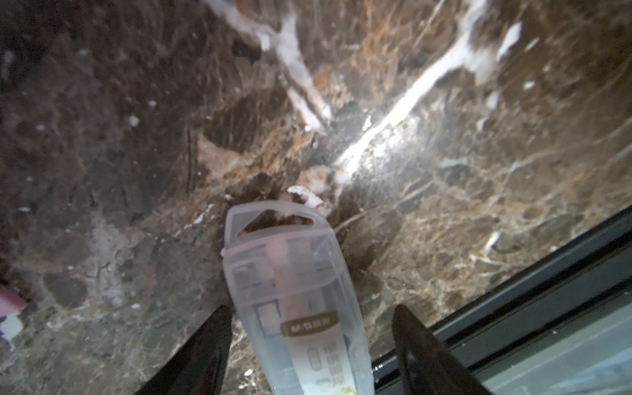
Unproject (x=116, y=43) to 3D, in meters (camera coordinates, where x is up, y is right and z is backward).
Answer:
(0.040, -0.056, -0.064)

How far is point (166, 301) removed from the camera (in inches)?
3.82

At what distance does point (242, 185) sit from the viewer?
0.081 m

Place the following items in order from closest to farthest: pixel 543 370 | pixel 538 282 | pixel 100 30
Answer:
pixel 100 30, pixel 538 282, pixel 543 370

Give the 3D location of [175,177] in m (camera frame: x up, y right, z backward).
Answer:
(0.004, -0.048, -0.078)

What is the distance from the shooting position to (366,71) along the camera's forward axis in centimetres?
7.1

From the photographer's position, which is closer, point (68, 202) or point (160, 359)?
point (68, 202)

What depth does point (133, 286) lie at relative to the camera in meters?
0.093

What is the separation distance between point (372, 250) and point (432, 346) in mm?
35

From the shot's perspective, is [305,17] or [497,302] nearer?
[305,17]

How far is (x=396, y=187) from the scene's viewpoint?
0.280 feet

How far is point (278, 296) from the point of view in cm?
7.9

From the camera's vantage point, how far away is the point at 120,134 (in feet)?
0.237

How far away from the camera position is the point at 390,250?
96mm

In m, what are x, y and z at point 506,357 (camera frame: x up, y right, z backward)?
(-0.088, 0.111, -0.125)

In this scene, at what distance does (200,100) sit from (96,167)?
4.3 centimetres

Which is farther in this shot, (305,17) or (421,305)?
(421,305)

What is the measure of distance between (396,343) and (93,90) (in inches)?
5.38

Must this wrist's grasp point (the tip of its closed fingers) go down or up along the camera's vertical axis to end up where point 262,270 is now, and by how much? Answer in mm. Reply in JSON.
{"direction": "up", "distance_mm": 25}

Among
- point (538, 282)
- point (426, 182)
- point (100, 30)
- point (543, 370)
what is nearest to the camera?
point (100, 30)

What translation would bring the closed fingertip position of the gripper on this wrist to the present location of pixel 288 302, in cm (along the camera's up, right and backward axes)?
(1.3, -0.7, 1.5)

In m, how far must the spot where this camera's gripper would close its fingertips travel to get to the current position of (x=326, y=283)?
0.026

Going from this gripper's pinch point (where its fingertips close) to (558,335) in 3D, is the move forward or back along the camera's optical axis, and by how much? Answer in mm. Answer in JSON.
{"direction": "forward", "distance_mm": 27}

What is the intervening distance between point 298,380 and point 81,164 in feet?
0.361

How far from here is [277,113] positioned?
0.073 meters

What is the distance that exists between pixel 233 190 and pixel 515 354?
172 mm

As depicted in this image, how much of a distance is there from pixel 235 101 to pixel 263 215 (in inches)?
1.46
